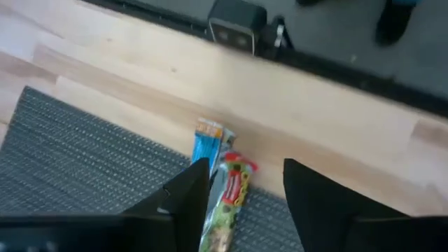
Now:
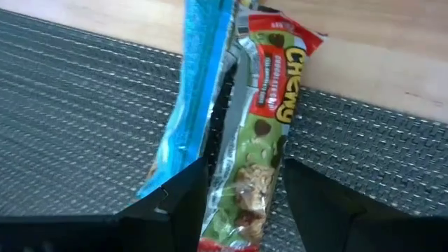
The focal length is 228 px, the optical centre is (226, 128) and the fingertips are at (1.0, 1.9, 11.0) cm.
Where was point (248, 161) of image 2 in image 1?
[218, 224]
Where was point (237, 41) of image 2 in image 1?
[219, 164]
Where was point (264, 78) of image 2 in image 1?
[229, 185]
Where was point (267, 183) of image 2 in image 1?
[227, 236]
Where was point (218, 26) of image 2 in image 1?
[210, 154]
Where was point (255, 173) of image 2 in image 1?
[221, 231]
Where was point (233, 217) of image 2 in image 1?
out of view
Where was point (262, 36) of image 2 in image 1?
[230, 165]
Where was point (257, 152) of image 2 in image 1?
[223, 220]
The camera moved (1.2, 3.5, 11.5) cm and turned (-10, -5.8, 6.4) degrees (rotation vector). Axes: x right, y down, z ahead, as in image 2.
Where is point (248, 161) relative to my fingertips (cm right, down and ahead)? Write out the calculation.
Same point in image 1: (218, 224)
Lens distortion: small, but the point shifts too little to triangulate reliably
Estimated depth ≈ 10.7 cm
Right of the camera = (x - centre x) * depth / focal length = (248 - 226) * 10.7 / 228 = 1.0 cm
Down from the camera = (y - centre y) * depth / focal length = (161 - 128) * 10.7 / 228 = 1.5 cm
From the fingertips = (right, down, depth) - fingertips = (1.0, 1.5, 10.7) - (1.0, 1.9, 11.0) = (0.0, -0.4, -0.3) cm
Between the fingers? yes
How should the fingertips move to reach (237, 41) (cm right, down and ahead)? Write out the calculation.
Same point in image 1: (219, 164)
Lens distortion: small
With the camera's turn undone = (219, 164) rotated by (10, 5.8, -6.4) degrees = (244, 123)
Parallax in y = 123 - 41 = 82 px
Pixels from centre = 123 - 128 = -5 px
Depth = (focal length * move down - pixels from centre * move ahead) / parallax = (228 * 3.5 - (-5) * 11.5) / 82 = (798 - (-57.5)) / 82 = 855.5 / 82 = 10.4 cm
Right of the camera = (x - centre x) * depth / focal length = (237 - 226) * 10.4 / 228 = 0.5 cm
Down from the camera = (y - centre y) * depth / focal length = (41 - 128) * 10.4 / 228 = -4.0 cm
From the fingertips = (right, down, depth) - fingertips = (0.5, -4.0, 10.4) - (1.0, 1.9, 11.0) = (-0.5, -5.9, -0.6) cm
Between the fingers? no
